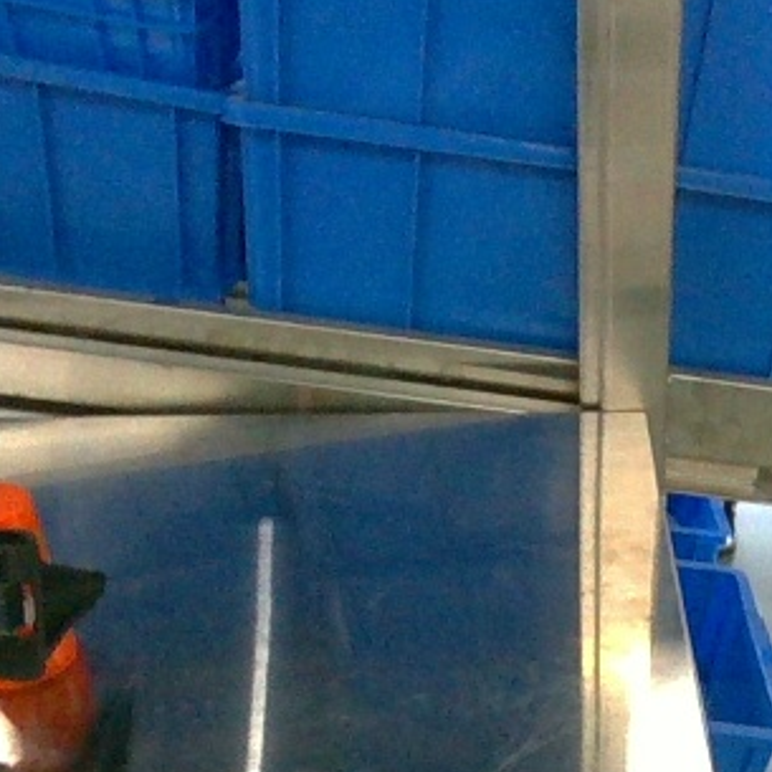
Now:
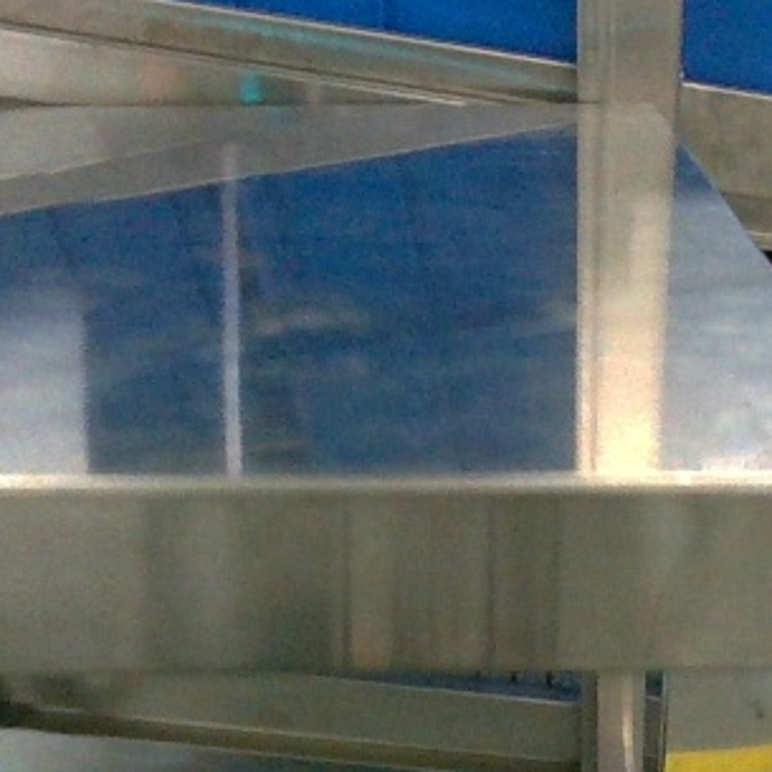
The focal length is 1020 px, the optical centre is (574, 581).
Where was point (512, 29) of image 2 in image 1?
[522, 324]
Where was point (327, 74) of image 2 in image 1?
[363, 377]
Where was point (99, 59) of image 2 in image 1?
[167, 371]
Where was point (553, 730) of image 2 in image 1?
out of view
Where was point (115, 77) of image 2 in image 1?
[180, 384]
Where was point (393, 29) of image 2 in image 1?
[418, 323]
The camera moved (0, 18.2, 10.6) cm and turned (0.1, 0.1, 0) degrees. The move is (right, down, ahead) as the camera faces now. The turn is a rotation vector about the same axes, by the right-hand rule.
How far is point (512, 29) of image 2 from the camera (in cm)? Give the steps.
Same point in image 1: (522, 324)
Lens distortion: small
Corrected for the turn = (522, 324) rotated by (-0.1, -0.1, 0) degrees = (520, 326)
Parallax in y = 326 − 29 = 297 px
Pixels from centre = 326 − 581 = -255 px
Depth = (focal length × move down − pixels from centre × move ahead) / parallax = (1020 × 18.2 − (-255) × 10.6) / 297 = (18564 − (-2703)) / 297 = 21267 / 297 = 71.6 cm
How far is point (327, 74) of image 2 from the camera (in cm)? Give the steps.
Same point in image 1: (363, 377)
Lens distortion: small
Corrected for the turn = (363, 377) rotated by (-0.1, -0.1, 0) degrees = (361, 379)
Parallax in y = 379 − 74 = 305 px
Pixels from centre = 379 − 581 = -202 px
Depth = (focal length × move down − pixels from centre × move ahead) / parallax = (1020 × 18.2 − (-202) × 10.6) / 305 = (18564 − (-2141.2)) / 305 = 20705.2 / 305 = 67.9 cm
